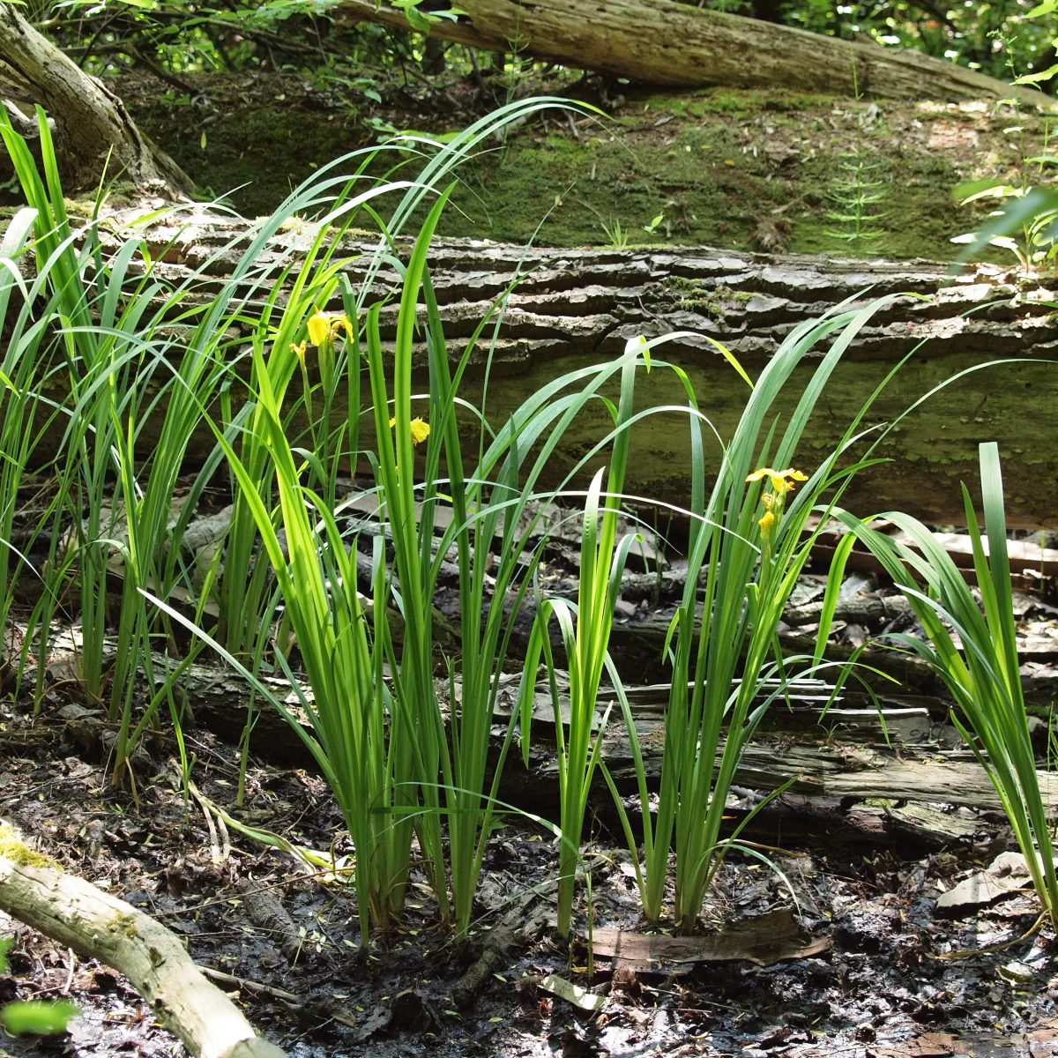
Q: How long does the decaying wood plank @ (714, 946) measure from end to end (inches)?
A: 13.5 in
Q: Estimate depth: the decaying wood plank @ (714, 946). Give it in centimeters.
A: 210.8 cm
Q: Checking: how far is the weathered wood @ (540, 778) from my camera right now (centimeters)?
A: 239.3 cm
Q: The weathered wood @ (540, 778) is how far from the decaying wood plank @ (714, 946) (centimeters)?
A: 42.5 cm
